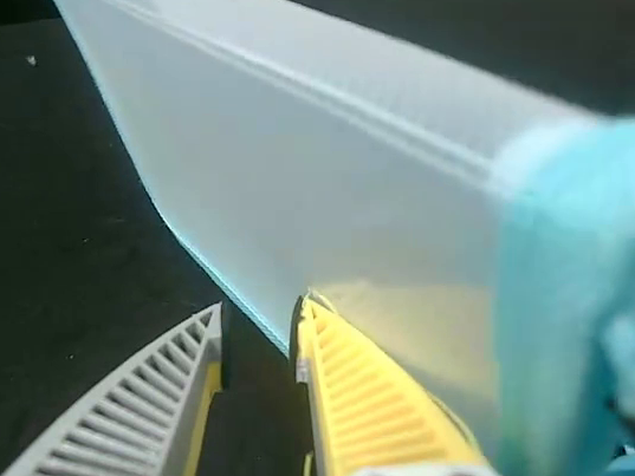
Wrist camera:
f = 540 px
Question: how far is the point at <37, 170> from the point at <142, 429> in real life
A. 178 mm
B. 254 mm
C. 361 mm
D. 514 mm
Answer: B. 254 mm

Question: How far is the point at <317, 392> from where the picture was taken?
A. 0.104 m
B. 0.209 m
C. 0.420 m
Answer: A. 0.104 m

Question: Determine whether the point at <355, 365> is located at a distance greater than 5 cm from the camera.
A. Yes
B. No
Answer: A. Yes

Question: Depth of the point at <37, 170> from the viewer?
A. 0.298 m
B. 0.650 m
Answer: A. 0.298 m

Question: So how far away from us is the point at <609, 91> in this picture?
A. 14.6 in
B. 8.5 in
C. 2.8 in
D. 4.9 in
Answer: A. 14.6 in

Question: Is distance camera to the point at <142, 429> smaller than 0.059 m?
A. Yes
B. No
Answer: B. No

